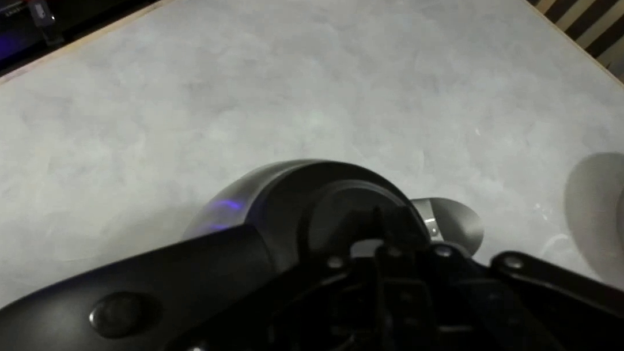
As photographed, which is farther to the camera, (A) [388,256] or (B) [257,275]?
(B) [257,275]

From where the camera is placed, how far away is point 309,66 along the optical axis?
48.6 centimetres

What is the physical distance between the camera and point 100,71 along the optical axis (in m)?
0.429

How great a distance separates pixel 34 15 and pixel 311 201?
40.8 centimetres

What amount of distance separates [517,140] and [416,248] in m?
0.438

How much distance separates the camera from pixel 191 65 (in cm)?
45.3

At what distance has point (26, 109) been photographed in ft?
1.306

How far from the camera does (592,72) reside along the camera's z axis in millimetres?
585

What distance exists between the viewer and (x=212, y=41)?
1.549ft

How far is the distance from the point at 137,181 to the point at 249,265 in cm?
27.8

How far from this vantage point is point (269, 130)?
442mm

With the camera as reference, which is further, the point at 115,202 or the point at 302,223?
the point at 115,202

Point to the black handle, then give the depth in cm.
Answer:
(141, 299), 14.2 cm

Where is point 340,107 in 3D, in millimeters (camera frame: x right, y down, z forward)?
(32, -76, 473)

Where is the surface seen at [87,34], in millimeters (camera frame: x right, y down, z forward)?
(-254, -160, 489)

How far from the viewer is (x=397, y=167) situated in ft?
1.504

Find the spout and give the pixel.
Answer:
(455,221)

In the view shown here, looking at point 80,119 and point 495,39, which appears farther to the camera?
point 495,39

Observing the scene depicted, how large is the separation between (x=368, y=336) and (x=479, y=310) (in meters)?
0.025
